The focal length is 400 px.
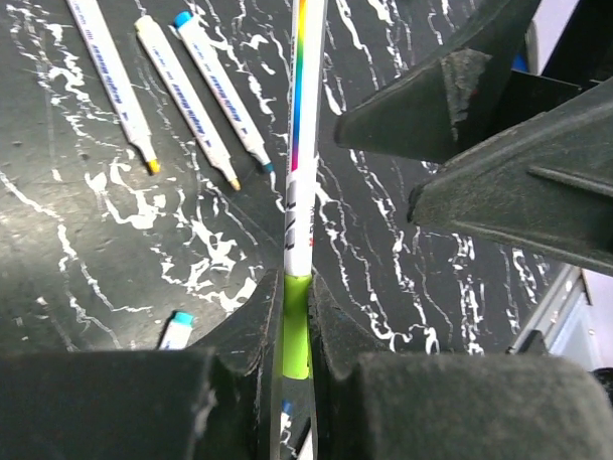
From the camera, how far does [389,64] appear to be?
0.38m

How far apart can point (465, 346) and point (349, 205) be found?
218mm

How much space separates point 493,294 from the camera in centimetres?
46.6

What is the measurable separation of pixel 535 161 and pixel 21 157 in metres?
0.22

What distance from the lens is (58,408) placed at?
0.101 feet

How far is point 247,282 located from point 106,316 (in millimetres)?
88

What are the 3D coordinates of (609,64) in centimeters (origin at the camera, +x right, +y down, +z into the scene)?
(11.3, -6.2, 14.8)

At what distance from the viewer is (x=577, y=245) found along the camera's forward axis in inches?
4.96

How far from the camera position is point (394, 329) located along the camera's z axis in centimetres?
35.0

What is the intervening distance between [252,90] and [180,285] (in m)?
0.14

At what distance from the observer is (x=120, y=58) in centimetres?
22.2

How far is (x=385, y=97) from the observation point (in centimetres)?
17.1

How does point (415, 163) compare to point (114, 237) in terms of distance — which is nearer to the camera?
point (114, 237)

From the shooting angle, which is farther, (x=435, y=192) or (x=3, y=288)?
(x=3, y=288)

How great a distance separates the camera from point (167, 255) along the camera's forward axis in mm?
230

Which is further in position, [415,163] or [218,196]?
[415,163]

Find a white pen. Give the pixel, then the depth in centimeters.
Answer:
(303, 140), 12.9 centimeters

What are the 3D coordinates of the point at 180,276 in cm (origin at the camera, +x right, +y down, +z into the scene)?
(-7.5, 2.8, 23.4)
